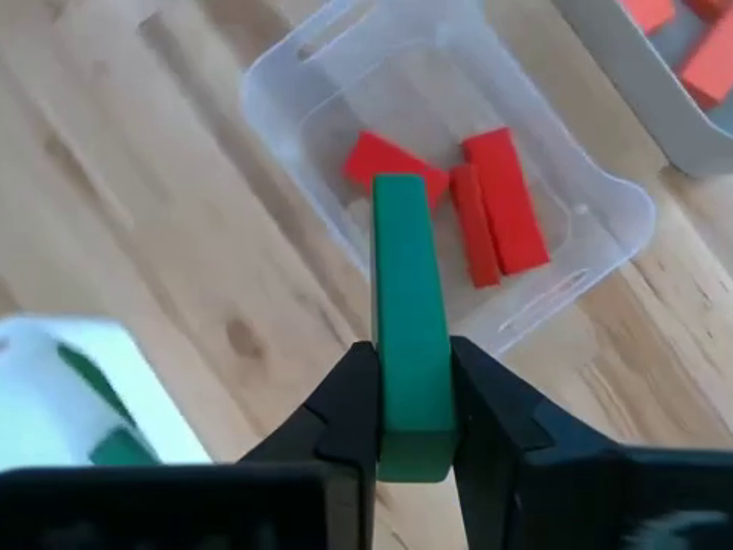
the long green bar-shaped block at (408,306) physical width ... 1.4 centimetres.
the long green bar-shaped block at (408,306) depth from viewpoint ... 10.2 centimetres.
